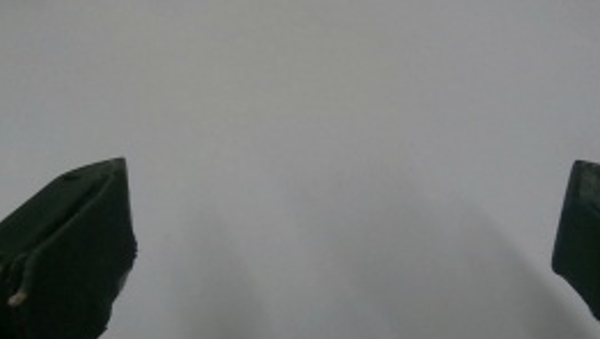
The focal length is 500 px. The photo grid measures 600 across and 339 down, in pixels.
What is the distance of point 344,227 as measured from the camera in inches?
6.65

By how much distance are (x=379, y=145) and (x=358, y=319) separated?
0.230ft

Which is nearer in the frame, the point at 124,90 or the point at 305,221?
the point at 305,221

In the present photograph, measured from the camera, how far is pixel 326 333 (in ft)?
0.48

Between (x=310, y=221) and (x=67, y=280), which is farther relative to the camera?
(x=310, y=221)

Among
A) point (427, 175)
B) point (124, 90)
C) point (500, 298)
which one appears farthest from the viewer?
point (124, 90)

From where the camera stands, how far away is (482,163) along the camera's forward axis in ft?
0.61

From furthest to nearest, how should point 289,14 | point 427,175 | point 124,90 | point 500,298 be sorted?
1. point 289,14
2. point 124,90
3. point 427,175
4. point 500,298

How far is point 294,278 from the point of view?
0.517 ft

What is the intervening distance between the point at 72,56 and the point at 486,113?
0.19m

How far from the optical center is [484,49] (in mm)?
231

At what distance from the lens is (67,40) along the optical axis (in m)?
0.24

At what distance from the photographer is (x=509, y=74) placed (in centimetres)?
21.9

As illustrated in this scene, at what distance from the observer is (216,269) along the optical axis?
0.524 feet

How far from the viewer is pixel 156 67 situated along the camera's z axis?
0.728 feet

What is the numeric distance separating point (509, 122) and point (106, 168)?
165 millimetres

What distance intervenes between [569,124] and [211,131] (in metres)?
0.14

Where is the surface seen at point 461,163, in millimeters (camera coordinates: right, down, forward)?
(60, -2, 187)

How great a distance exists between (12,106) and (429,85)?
7.01 inches

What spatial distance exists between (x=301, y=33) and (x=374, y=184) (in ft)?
0.31

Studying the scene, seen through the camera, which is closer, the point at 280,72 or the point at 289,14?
the point at 280,72

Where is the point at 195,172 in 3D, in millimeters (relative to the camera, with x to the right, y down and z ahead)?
(-39, 1, 184)

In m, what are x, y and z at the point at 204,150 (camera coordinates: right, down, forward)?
(-0.037, -0.008, 0.191)
